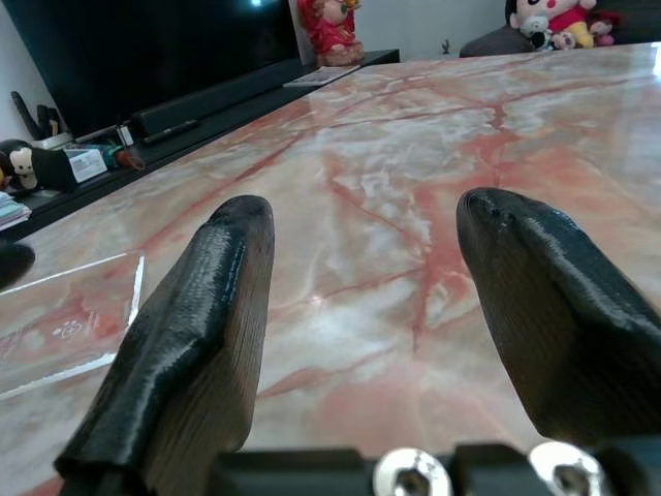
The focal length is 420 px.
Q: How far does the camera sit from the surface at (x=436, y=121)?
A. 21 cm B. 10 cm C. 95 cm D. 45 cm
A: D
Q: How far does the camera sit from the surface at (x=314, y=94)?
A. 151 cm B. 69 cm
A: B
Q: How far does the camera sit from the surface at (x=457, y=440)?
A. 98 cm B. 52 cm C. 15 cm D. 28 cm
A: C
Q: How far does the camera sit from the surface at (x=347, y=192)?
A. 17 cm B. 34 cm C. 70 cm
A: B
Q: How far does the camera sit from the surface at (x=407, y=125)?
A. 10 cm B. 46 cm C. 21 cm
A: B
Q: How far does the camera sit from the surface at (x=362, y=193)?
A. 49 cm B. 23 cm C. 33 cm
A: C
